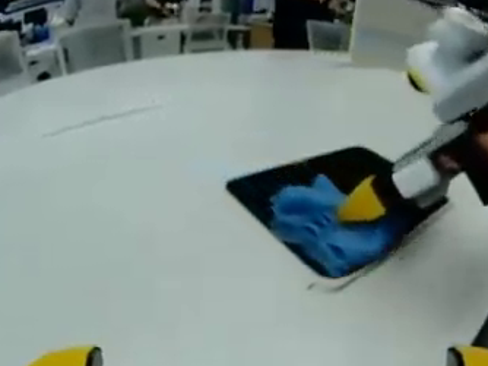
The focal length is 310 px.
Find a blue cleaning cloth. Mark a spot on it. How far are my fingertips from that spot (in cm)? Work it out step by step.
Where the fingertips would meet: pixel (260, 332), depth ~ 12.4 cm
Blue cleaning cloth: pixel (303, 221), depth ~ 26.3 cm
Ahead = object depth - fingertip depth = 26.3 - 12.4 = 13.9 cm
Right of the fingertips ~ 3.3 cm
Down from the fingertips ~ -4.2 cm
Straight-line distance = sqrt(ahead**2 + right**2 + down**2) = sqrt(13.9**2 + 3.3**2 + (-4.2)**2) = 14.9 cm
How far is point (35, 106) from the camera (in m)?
0.556
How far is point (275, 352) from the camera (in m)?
0.180
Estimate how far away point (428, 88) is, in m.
0.191
